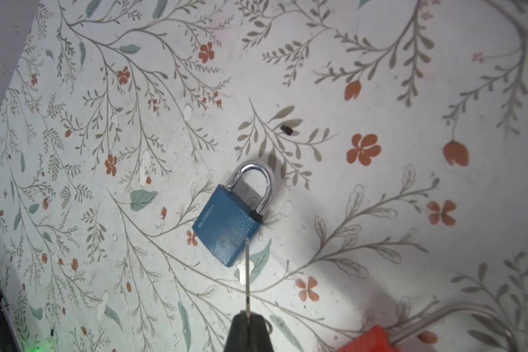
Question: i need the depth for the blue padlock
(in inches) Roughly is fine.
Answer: 6 in.

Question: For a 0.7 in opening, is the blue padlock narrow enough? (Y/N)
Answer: N.

